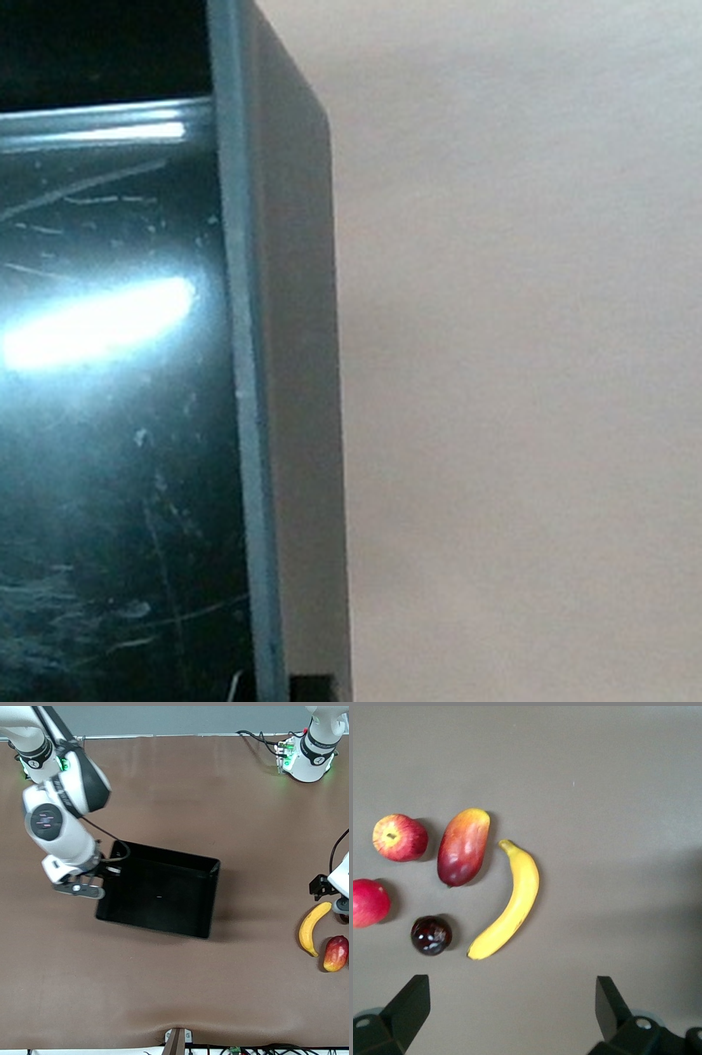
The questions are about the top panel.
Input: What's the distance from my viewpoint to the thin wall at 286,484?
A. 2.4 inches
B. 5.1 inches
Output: B.
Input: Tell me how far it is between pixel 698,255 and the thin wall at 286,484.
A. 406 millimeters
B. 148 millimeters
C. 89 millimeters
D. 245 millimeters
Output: D.
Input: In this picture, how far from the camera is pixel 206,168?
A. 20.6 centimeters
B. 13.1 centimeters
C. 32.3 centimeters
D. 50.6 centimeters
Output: A.
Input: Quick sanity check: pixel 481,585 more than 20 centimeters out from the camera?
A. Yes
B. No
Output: A.
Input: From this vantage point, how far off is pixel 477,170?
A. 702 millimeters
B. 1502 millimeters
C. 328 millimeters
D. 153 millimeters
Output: C.
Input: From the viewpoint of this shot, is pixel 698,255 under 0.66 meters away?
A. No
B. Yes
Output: B.
